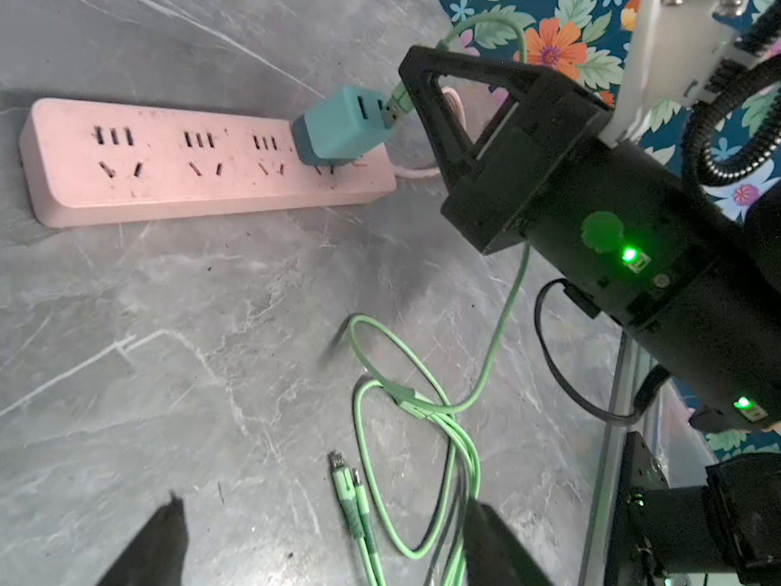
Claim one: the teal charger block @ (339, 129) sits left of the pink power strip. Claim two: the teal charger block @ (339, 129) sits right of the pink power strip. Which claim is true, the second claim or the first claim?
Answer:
The second claim.
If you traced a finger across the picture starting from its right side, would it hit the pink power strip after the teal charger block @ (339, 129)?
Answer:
Yes.
